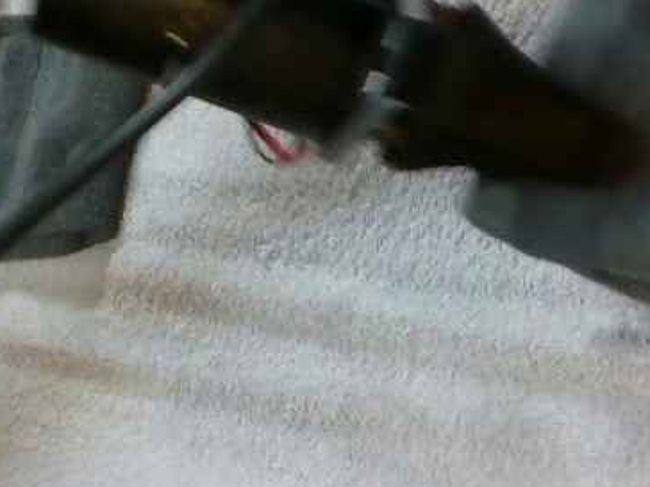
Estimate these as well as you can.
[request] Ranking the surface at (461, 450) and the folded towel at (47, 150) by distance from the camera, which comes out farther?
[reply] the folded towel at (47, 150)
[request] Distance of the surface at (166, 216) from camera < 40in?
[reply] yes
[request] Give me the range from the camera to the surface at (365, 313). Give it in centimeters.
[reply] 48.7cm
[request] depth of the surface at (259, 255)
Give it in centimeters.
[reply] 54.2cm
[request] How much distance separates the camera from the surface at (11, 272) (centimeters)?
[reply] 68.2cm
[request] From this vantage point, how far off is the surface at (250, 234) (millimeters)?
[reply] 550mm
